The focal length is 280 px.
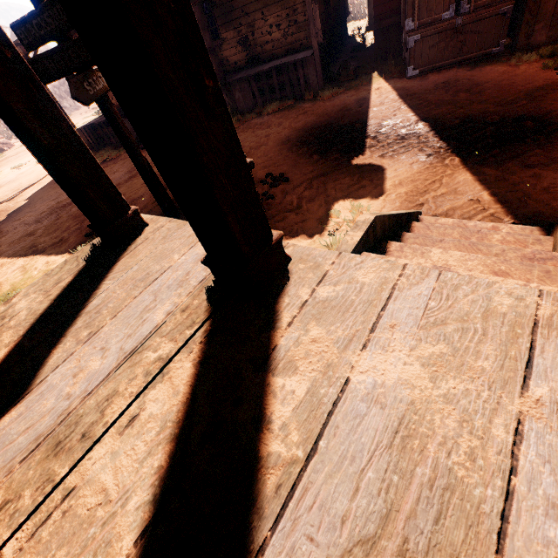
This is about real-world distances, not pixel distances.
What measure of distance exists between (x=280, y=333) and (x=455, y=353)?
72 cm

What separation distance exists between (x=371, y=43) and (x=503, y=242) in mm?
13272

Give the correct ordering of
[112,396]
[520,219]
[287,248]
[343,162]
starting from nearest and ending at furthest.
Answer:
[112,396] < [287,248] < [520,219] < [343,162]

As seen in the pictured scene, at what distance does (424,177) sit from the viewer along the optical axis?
3750 millimetres

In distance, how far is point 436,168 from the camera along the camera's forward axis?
381 centimetres

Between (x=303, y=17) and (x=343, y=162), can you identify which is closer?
(x=343, y=162)

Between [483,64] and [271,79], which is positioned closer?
[483,64]

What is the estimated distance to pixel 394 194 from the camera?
3.65 meters

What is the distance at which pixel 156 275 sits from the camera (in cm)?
200

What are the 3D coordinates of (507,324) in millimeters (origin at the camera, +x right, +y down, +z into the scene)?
(880, 176, 1072)

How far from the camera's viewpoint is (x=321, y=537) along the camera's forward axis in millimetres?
792

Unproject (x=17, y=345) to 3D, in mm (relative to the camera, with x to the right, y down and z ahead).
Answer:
(-1727, 441, 1845)

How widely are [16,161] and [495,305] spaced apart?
81.7ft

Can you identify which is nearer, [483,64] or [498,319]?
[498,319]

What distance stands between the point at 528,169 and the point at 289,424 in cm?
409

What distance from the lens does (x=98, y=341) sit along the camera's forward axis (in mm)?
1666

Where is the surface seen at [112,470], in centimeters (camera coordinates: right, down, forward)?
(-66, 76, 111)

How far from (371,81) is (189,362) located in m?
9.29

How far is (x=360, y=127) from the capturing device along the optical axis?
5672 millimetres

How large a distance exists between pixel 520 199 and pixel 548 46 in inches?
221

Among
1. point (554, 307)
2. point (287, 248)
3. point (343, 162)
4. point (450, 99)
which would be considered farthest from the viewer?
point (450, 99)

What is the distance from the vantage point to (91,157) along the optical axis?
221cm

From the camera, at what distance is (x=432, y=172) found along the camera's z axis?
377 centimetres
